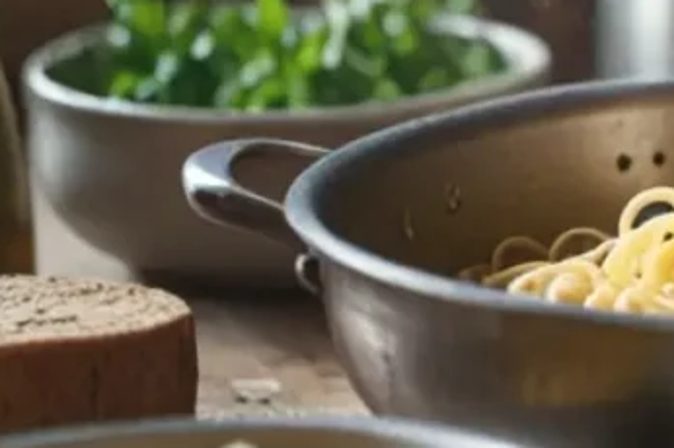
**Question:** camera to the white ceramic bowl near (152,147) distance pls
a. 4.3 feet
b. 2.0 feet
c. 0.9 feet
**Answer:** a.

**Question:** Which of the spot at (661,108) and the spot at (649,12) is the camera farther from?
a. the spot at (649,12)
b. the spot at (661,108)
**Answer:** a.

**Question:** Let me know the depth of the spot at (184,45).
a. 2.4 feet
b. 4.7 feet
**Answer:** b.

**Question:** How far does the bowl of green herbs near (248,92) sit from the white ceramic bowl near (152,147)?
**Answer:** 0.2 feet

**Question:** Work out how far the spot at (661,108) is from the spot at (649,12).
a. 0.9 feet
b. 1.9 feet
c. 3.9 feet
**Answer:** a.

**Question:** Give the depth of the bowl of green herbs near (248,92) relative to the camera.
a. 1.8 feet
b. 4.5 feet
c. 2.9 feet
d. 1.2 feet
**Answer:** b.

